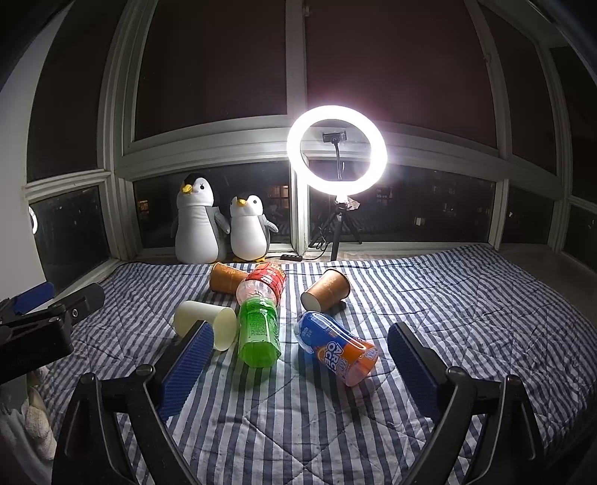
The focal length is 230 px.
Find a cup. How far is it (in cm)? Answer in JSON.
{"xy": [332, 287], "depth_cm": 44.5}
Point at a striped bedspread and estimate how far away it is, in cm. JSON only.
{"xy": [284, 423], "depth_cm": 23.1}
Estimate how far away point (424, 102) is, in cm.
60.1
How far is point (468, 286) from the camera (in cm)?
49.0
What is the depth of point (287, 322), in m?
0.429
